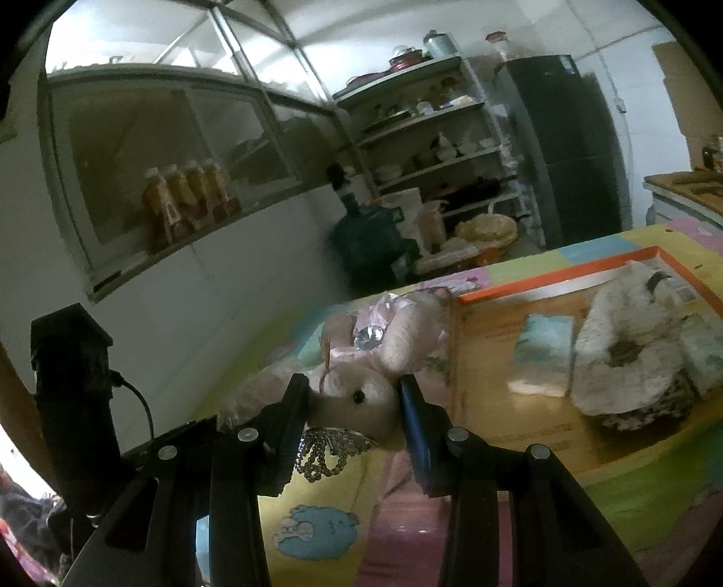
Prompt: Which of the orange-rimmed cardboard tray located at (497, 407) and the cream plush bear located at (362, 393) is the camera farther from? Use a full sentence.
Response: When the orange-rimmed cardboard tray located at (497, 407) and the cream plush bear located at (362, 393) are compared by camera distance, the farther is the orange-rimmed cardboard tray.

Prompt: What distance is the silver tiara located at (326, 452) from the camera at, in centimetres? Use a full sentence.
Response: Seen from the camera, the silver tiara located at (326, 452) lies at a depth of 10.8 centimetres.

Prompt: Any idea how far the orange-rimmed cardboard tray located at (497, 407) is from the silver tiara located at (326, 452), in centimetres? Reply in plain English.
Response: Straight-line distance, the orange-rimmed cardboard tray located at (497, 407) to the silver tiara located at (326, 452): 15.1 centimetres.

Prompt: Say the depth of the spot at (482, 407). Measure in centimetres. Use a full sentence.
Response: The spot at (482, 407) lies at roughly 19.8 centimetres from the camera.

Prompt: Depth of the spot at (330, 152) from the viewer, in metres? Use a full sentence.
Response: In camera coordinates, the spot at (330, 152) has a depth of 1.626 metres.

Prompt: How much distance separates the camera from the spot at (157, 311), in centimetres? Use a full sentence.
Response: The range from the camera to the spot at (157, 311) is 40.7 centimetres.

